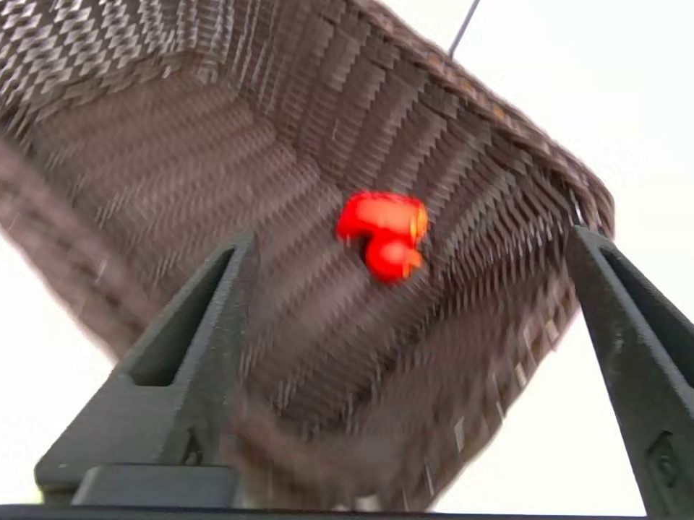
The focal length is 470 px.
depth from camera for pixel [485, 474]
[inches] 9.1 inches
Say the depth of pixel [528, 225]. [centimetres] 22.8 centimetres
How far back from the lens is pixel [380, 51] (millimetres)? 242 millimetres
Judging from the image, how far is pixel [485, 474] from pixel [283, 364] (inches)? 4.6 inches
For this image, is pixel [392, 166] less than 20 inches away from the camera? yes
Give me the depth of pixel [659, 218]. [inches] 15.3 inches
